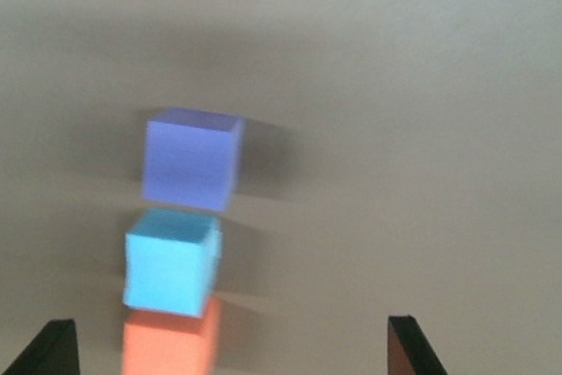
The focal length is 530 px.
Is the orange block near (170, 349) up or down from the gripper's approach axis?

down

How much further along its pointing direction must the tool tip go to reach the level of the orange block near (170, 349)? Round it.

23 cm

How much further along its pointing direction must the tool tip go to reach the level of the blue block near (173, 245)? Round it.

22 cm

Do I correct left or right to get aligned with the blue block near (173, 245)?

left

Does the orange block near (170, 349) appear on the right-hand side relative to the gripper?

nope

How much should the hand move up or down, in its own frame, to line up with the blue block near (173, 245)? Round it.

down: 5 cm

